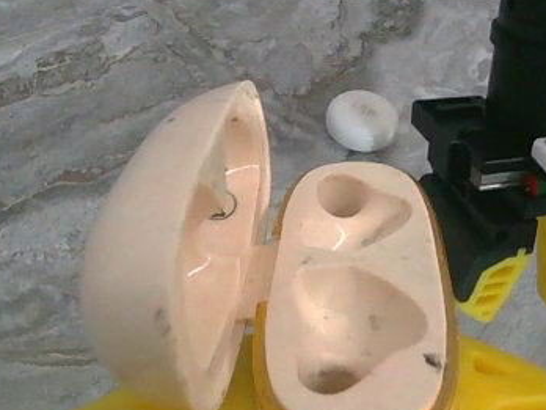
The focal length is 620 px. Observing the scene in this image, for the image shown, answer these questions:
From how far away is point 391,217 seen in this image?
0.089 m

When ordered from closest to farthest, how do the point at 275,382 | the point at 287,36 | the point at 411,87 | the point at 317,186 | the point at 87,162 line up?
the point at 275,382, the point at 317,186, the point at 87,162, the point at 411,87, the point at 287,36

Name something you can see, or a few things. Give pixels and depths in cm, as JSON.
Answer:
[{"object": "worktop", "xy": [24, 35], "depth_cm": 46.6}]

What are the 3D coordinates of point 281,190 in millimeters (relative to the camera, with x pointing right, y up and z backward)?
(6, 9, -384)

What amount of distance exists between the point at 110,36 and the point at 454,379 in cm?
45.5

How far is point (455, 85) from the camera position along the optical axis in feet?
1.511

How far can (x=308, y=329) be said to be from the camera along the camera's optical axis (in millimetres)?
72

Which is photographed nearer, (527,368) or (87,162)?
(527,368)

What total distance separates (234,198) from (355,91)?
346mm

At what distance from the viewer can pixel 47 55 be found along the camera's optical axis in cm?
45.2

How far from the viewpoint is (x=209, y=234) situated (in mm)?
77

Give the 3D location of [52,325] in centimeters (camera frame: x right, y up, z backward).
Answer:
(-10.7, -5.8, -32.2)

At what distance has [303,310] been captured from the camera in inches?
2.89

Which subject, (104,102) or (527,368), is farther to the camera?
(104,102)

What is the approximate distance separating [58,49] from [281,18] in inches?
6.82

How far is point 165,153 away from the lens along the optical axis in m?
0.071

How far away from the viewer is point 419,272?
7.5cm
